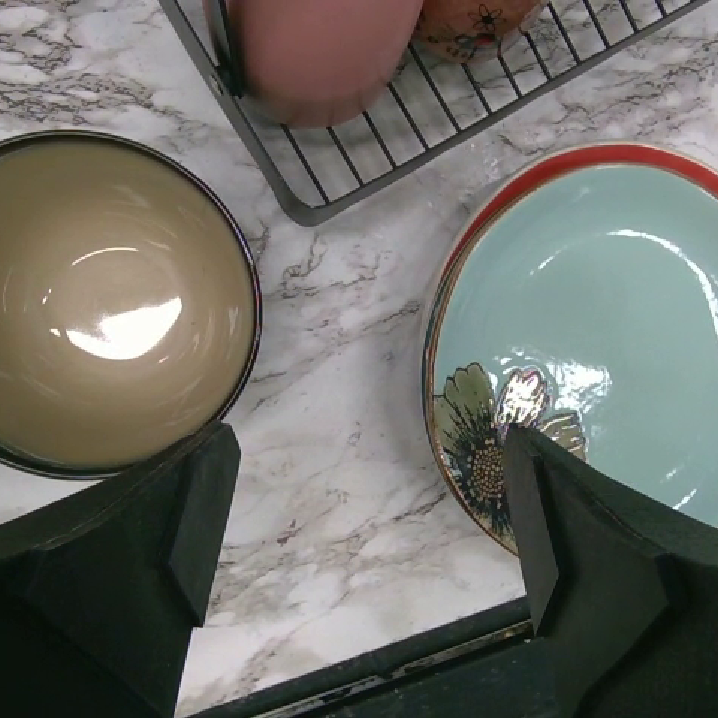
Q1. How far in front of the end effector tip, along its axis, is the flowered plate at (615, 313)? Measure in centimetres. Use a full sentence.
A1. Ignoring sideways offset, the flowered plate at (615, 313) is ahead of the fingertips along the gripper's pointing direction by 12.6 centimetres.

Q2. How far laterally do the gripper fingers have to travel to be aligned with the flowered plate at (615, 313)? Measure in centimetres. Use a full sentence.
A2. Measured sideways from the fingers, the position of the flowered plate at (615, 313) is 11.6 centimetres to the right.

